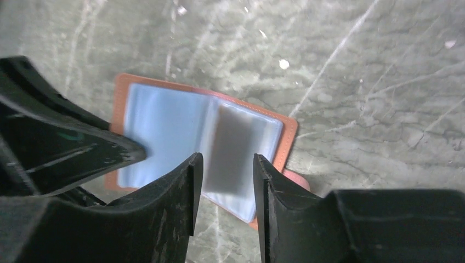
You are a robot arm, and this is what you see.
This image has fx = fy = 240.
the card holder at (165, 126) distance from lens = 20.1 centimetres
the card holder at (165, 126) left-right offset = left by 5.5 centimetres
